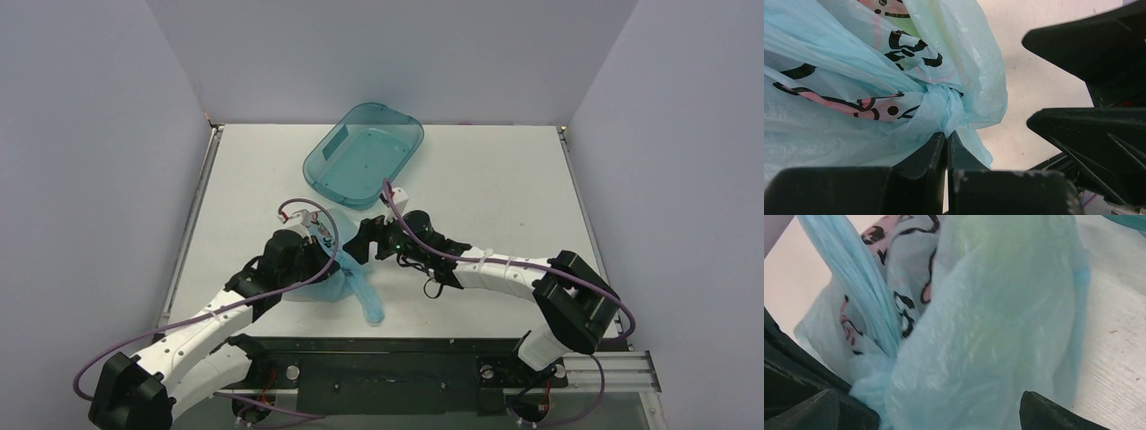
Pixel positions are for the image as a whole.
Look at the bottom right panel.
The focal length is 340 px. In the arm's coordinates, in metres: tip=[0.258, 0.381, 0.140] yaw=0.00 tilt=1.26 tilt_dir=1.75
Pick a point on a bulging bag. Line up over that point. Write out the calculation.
Bulging bag: at (981, 327)
Where the gripper would land: (957, 409)
Offset right in the picture ≈ 0.017 m
Offset up in the picture ≈ 0.041 m
Picture right, in the arm's axes = (cos(yaw), sin(yaw)) = (cos(0.00), sin(0.00)) = (1.000, 0.000)
Picture up, in the arm's axes = (-sin(yaw), cos(yaw)) = (0.000, 1.000)
Move = offset right × picture right + offset up × picture up = 0.017 × (1.000, 0.000) + 0.041 × (0.000, 1.000) = (0.017, 0.041) m
Goal = tip + move = (0.258, 0.381) + (0.017, 0.041) = (0.275, 0.422) m
Length of the move = √(0.017² + 0.041²) = 0.044 m
Lined up before the move (within 0.02 m)? 0.044 ≥ 0.02, so no
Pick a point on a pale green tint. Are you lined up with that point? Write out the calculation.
Pale green tint: at (1000, 239)
Where the gripper would land: (957, 409)
Offset right in the picture ≈ 0.033 m
Offset up in the picture ≈ 0.089 m
Picture right, in the arm's axes = (cos(yaw), sin(yaw)) = (cos(0.00), sin(0.00)) = (1.000, 0.000)
Picture up, in the arm's axes = (-sin(yaw), cos(yaw)) = (0.000, 1.000)
Move = offset right × picture right + offset up × picture up = 0.033 × (1.000, 0.000) + 0.089 × (0.000, 1.000) = (0.033, 0.089) m
Goal = tip + move = (0.258, 0.381) + (0.033, 0.089) = (0.291, 0.470) m
Length of the move = √(0.033² + 0.089²) = 0.095 m
Lined up (within 0.02 m)? 0.095 ≥ 0.02, so no
